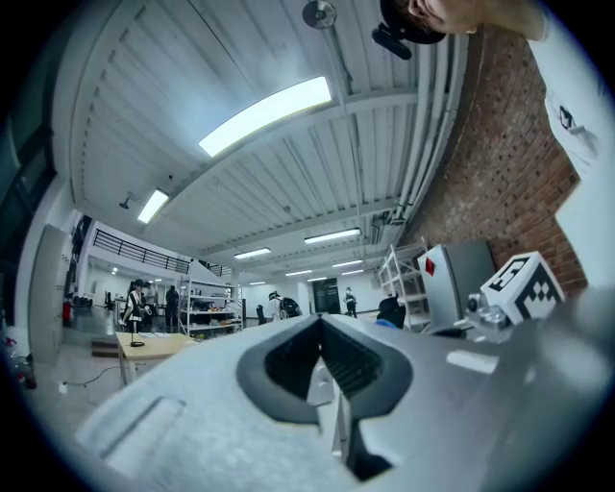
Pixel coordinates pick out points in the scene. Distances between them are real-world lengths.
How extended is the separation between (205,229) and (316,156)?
9.405ft

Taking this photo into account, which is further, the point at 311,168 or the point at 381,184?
the point at 381,184

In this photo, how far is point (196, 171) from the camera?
149.0 cm

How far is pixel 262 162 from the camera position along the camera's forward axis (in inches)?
63.52

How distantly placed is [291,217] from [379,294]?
4023 millimetres

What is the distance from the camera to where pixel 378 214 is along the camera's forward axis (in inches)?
119.09

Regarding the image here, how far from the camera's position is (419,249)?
7.332 ft

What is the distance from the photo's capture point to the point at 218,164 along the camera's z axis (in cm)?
131.8

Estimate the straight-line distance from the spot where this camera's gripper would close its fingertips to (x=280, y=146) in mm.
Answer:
1799

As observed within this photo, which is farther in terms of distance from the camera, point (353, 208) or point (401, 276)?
point (353, 208)

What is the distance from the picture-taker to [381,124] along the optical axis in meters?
1.225

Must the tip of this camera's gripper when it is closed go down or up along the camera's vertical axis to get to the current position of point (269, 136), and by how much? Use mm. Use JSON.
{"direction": "up", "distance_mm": 1060}

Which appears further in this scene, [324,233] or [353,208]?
[324,233]

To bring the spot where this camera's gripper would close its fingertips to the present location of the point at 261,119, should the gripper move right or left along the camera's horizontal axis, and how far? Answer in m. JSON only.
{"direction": "left", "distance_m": 0.395}

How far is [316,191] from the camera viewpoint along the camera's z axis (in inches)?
87.84

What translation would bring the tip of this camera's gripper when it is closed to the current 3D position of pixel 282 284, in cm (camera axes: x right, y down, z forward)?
(-116.0, 156.2, 524.7)

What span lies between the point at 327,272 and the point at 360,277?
1.250 metres

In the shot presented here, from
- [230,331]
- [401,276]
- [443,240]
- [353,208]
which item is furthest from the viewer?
[230,331]

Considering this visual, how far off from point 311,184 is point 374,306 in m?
4.499

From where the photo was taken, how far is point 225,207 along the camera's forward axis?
2.279 m

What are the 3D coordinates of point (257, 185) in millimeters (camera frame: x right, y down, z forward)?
(-821, -843, 1957)

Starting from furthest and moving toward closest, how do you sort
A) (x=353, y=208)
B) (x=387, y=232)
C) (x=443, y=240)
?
(x=387, y=232) → (x=353, y=208) → (x=443, y=240)

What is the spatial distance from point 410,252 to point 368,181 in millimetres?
1492

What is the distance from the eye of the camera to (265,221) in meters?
2.887

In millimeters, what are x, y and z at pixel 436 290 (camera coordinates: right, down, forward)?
(1124, 434, 1034)

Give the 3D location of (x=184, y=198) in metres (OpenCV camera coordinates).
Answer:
(-2.114, -0.741, 1.860)

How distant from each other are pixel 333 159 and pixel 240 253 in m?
3.319
